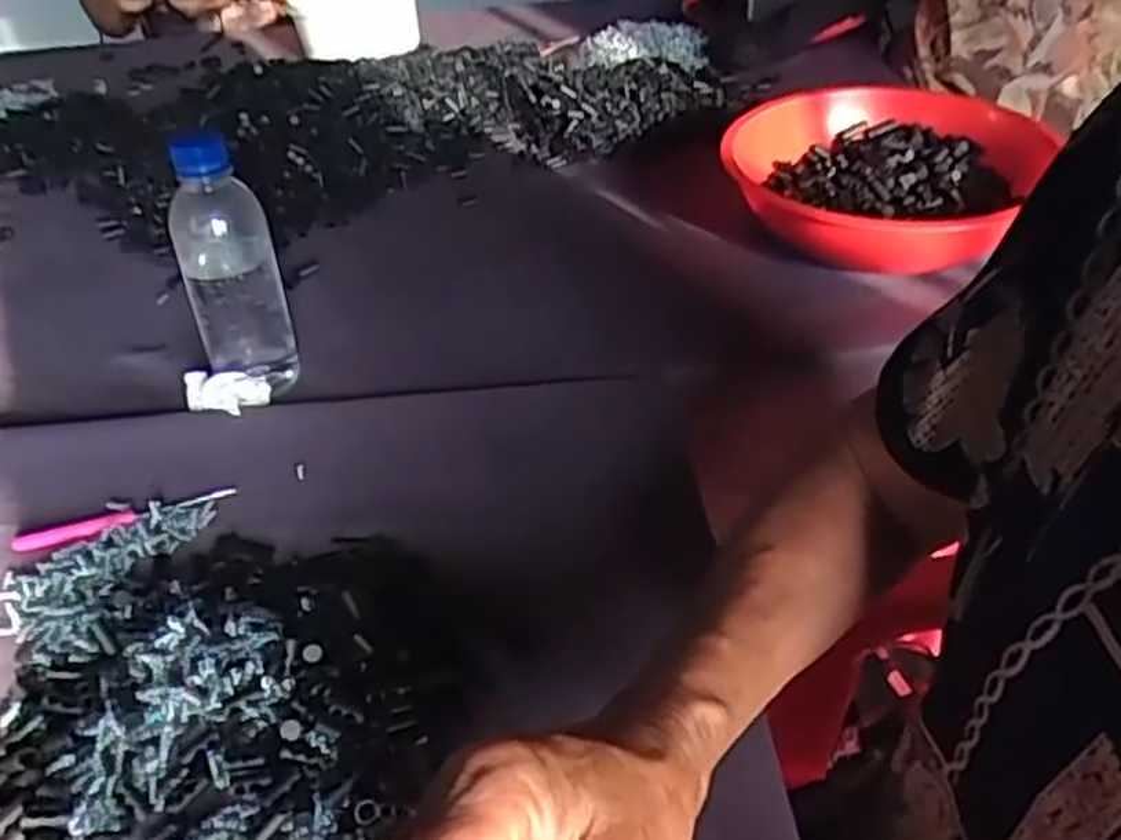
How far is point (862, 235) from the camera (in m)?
0.683
